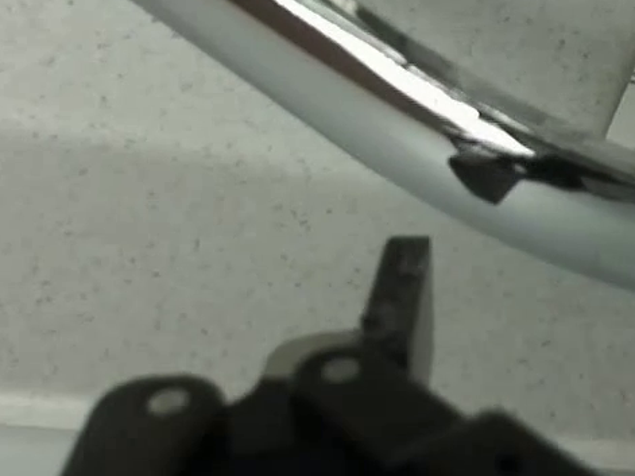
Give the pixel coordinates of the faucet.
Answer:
[305, 54]

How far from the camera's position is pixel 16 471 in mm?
269

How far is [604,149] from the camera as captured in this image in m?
0.162

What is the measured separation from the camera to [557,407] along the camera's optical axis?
0.943 ft

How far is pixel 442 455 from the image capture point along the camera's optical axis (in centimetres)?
9.5

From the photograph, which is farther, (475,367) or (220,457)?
(475,367)

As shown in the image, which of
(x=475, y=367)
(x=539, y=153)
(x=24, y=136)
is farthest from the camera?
(x=24, y=136)

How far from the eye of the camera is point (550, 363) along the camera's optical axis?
299 mm

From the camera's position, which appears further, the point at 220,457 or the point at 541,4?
the point at 541,4

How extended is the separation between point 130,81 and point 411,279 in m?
0.201

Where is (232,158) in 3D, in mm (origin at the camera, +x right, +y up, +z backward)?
(-27, 27, -339)

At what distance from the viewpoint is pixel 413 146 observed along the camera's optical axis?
0.164 meters

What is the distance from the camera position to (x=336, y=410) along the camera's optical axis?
0.112m

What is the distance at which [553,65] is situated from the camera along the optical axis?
30.7cm

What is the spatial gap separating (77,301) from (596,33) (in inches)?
6.74

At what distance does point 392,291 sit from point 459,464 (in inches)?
1.83

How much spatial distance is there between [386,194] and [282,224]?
4.0 cm

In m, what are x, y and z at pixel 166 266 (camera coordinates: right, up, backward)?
(-0.043, -0.008, -0.304)
